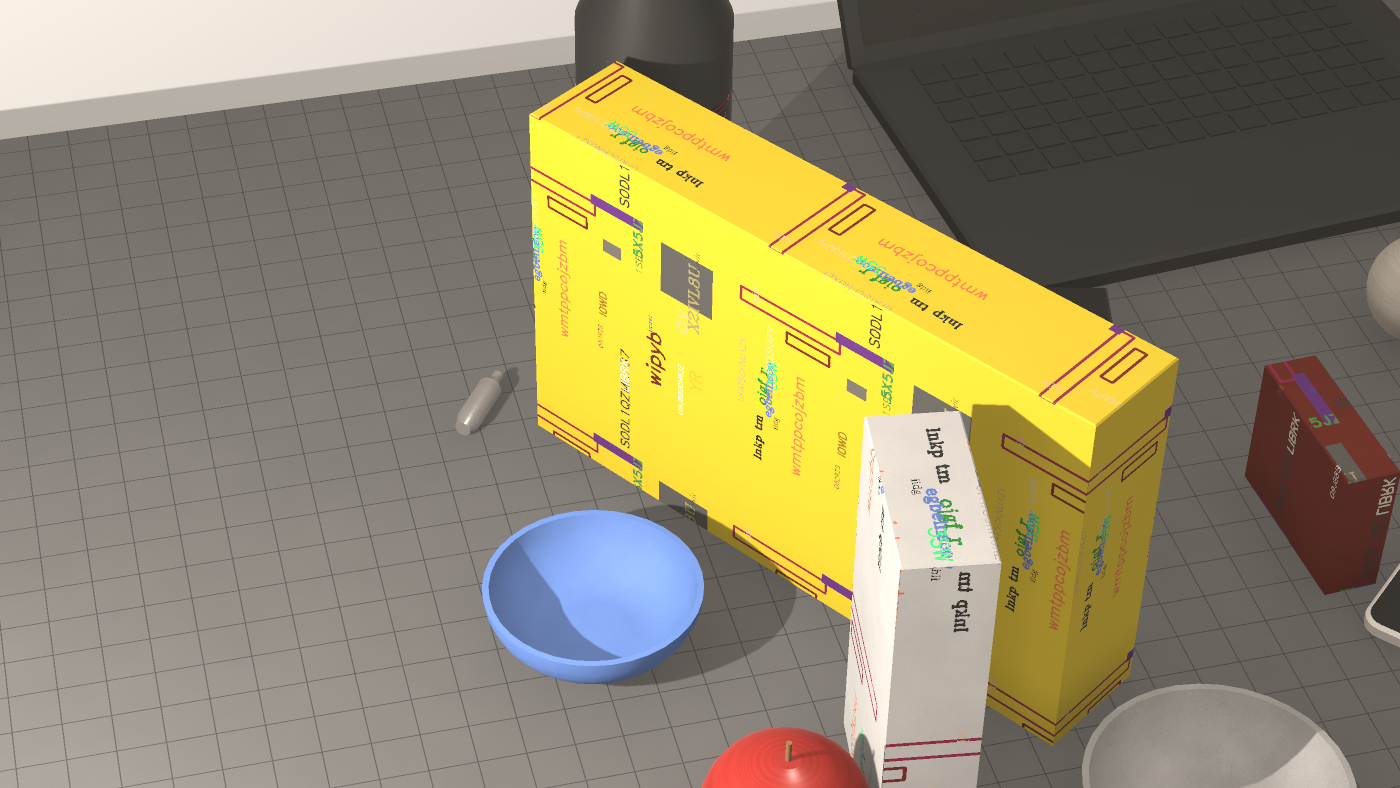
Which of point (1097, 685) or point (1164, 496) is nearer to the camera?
point (1097, 685)

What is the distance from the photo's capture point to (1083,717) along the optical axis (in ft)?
4.353

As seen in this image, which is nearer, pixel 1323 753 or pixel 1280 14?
pixel 1323 753

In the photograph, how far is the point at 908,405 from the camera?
1.265m

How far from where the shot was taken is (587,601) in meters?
1.373

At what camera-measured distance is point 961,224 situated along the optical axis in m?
1.581

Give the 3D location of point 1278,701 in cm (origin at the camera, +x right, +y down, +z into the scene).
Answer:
(25.3, 13.4, 130.0)

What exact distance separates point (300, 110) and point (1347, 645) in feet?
2.180

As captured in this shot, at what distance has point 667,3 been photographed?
137.9 cm

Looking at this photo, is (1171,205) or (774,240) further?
(1171,205)

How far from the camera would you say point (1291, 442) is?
1391mm

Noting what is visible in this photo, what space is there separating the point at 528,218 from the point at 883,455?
461 millimetres

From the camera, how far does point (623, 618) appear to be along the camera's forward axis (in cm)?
136.5

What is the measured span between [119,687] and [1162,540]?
491 mm

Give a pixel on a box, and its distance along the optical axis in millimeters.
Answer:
[1321, 474], 1367 millimeters

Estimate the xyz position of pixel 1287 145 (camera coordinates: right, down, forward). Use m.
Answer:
(0.324, -0.137, 1.639)

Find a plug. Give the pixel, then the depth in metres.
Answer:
(479, 404), 1.466 metres

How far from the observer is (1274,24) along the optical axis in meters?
1.728

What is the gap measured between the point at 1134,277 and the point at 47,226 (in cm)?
57.8
